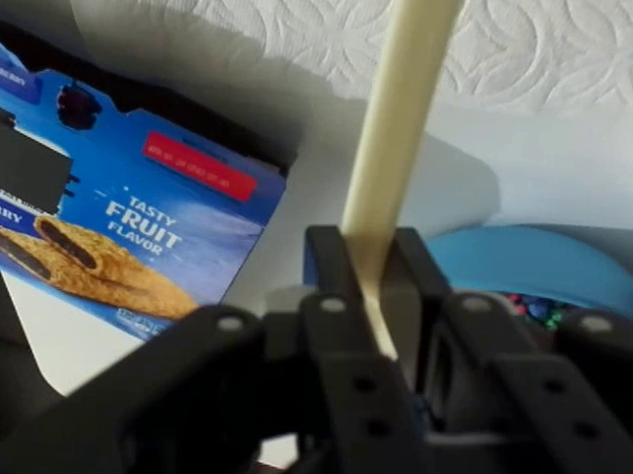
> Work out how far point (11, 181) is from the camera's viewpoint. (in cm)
I'd say 33.5 cm.
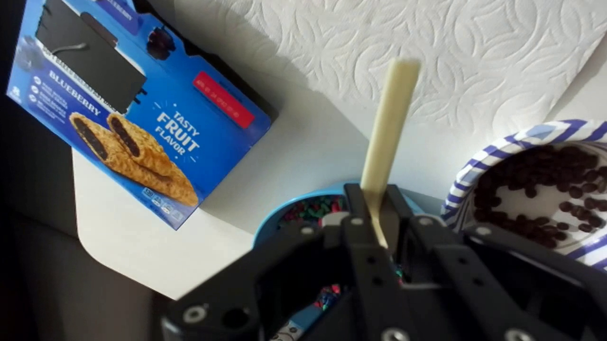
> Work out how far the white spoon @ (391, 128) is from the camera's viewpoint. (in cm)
I'd say 13.8 cm.
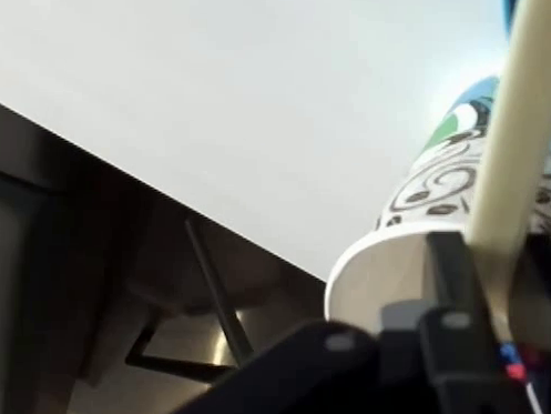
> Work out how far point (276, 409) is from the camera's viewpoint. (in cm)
I'd say 10.5 cm.
